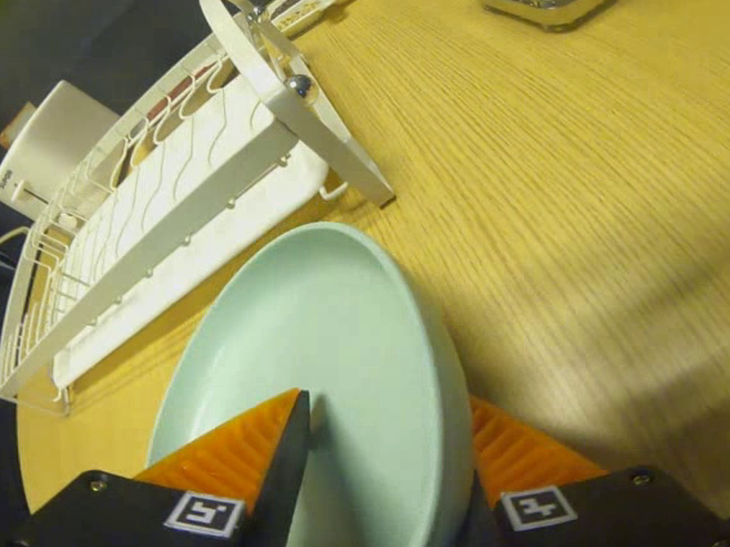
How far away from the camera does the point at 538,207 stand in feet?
0.57

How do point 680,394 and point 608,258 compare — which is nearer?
point 680,394

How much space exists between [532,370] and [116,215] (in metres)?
0.45

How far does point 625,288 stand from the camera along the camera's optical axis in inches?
5.36

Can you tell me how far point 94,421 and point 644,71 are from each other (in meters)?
0.50

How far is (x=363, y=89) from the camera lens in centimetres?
28.9

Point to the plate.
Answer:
[334,354]

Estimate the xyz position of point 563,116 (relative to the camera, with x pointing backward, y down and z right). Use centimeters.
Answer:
(-18.7, -9.1, 10.3)

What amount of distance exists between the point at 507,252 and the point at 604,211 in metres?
0.05

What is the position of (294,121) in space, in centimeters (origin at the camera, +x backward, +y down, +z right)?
(-15.4, -6.8, -2.8)

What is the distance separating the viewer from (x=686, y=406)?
104 millimetres

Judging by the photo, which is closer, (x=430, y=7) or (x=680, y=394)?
(x=680, y=394)

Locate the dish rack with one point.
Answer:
[179,200]

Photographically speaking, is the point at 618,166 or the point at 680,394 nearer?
the point at 680,394

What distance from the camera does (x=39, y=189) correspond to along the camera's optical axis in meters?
0.41

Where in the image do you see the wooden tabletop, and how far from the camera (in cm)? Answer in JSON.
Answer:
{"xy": [643, 174], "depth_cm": 14.9}

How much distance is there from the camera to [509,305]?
161 mm

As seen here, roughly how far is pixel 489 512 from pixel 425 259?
0.454 feet

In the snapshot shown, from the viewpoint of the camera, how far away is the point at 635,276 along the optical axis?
0.14 meters

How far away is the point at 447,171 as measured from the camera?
0.21 meters
